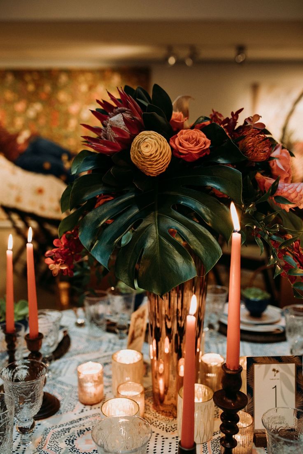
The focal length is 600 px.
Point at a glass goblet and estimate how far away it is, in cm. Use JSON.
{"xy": [49, 334], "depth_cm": 126.3}
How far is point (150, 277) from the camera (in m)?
0.92
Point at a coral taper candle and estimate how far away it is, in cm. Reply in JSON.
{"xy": [234, 296], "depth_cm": 84.5}
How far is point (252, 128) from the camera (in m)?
1.03
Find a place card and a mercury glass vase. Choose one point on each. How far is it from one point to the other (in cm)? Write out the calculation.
Place card: at (137, 328), depth ≈ 124.9 cm
Mercury glass vase: at (173, 337), depth ≈ 106.6 cm
Offset in the image plane ≈ 7.0 cm
Depth offset = 124.9 - 106.6 = 18.3 cm
Total distance = √(offset in the image plane² + depth offset²) = √(7.0² + 18.3²) = 19.6 cm
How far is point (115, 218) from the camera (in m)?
1.02
